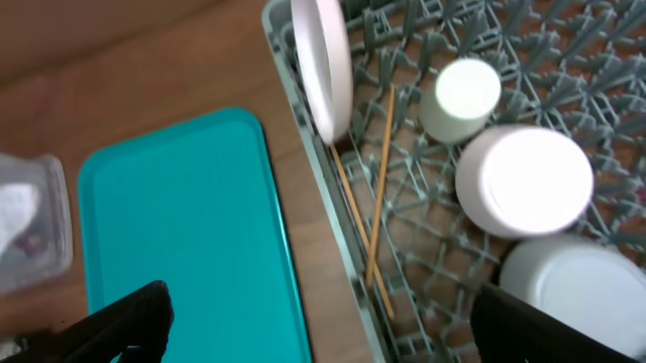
How far does pixel 617,348 lie from the point of view of this shot (cm)? 26.1
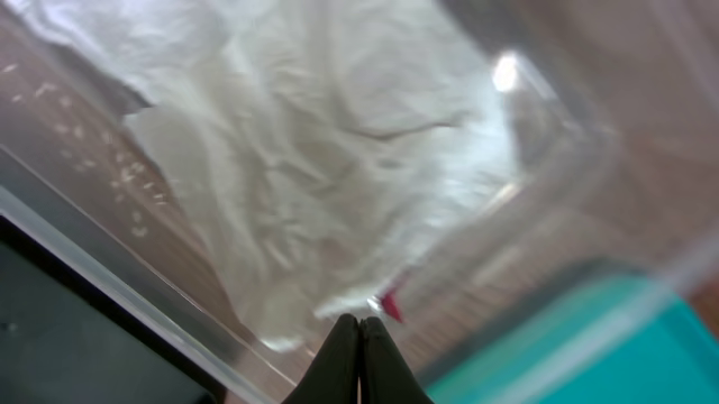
How far does pixel 272,43 lie from the point of view of this shot (cm)? 18.3
